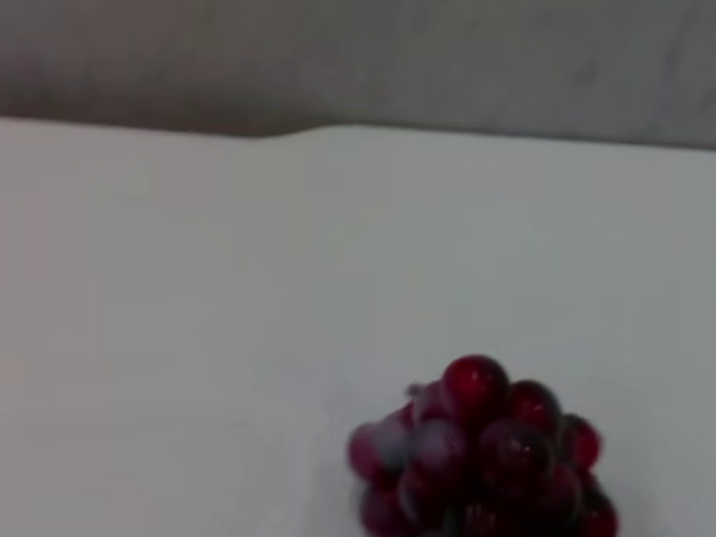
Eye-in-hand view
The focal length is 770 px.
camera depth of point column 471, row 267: 39.2 cm.
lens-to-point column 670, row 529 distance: 28.4 cm.
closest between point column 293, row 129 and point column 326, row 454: Point column 326, row 454.
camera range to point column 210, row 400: 32.1 cm.
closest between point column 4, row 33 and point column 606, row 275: Point column 606, row 275.
